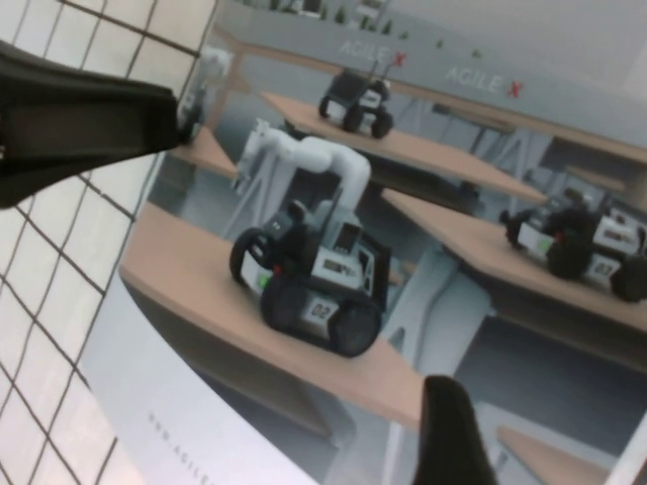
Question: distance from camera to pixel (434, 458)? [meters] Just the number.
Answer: 0.085

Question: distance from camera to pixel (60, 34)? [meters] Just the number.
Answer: 0.341

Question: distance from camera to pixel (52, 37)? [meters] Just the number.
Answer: 0.347

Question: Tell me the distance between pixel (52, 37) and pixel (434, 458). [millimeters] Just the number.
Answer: 344

